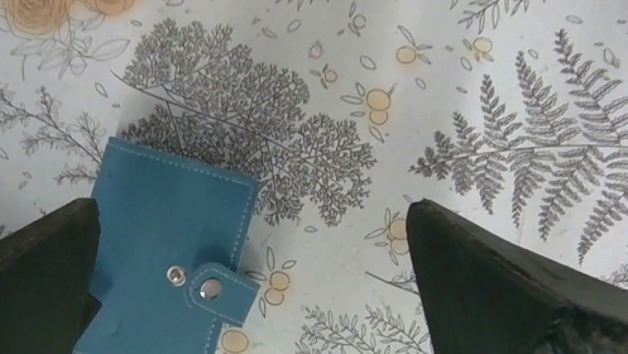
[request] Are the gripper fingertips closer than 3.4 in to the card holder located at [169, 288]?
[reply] No
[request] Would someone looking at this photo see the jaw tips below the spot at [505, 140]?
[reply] Yes
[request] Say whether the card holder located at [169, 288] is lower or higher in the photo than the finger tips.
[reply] Lower
